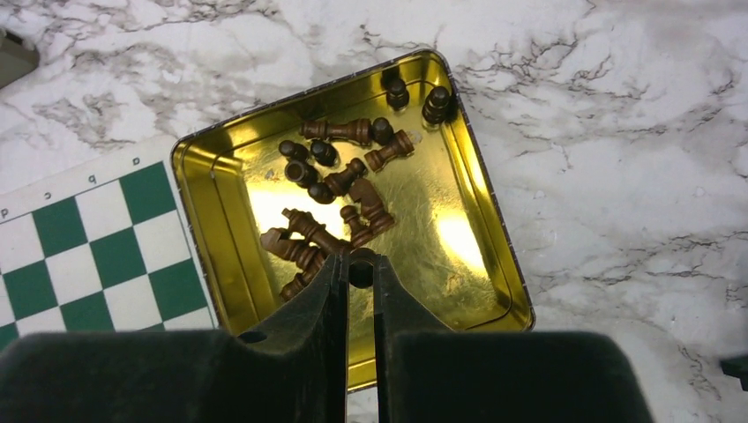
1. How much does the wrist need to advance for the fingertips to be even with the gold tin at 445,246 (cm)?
6.8 centimetres
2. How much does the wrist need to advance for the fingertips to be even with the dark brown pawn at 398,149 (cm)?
11.0 centimetres
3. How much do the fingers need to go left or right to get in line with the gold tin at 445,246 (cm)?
Right 5.2 centimetres
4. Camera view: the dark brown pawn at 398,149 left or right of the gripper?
Right
